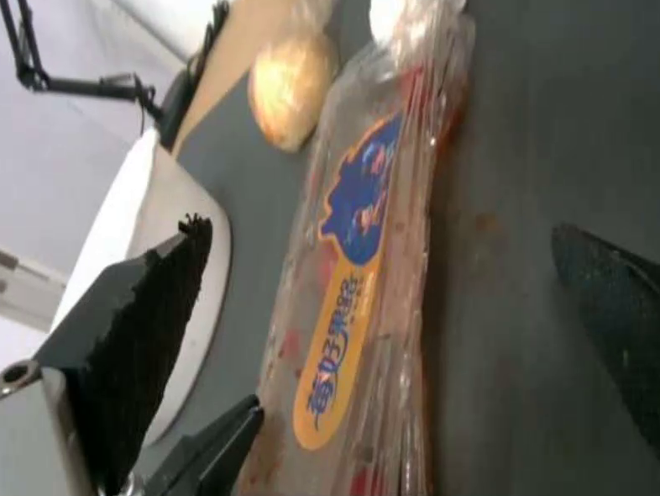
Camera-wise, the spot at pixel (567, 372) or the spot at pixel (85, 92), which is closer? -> the spot at pixel (567, 372)
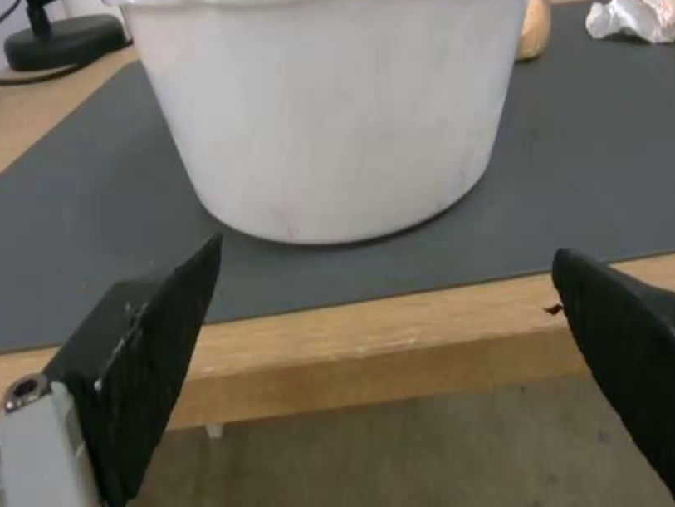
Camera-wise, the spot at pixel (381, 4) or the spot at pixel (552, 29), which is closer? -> the spot at pixel (381, 4)
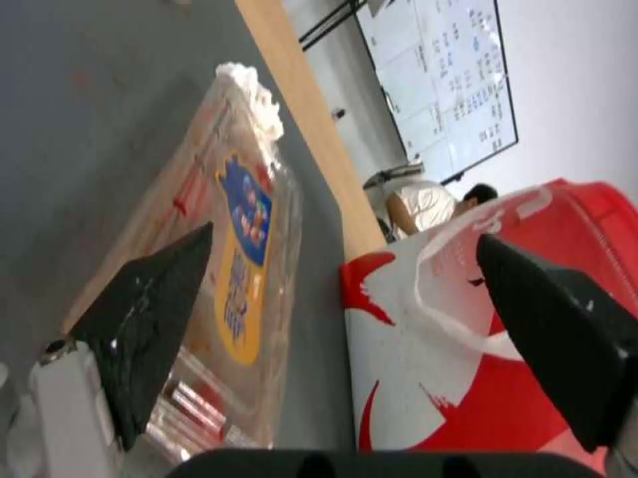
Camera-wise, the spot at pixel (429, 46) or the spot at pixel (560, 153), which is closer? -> the spot at pixel (429, 46)
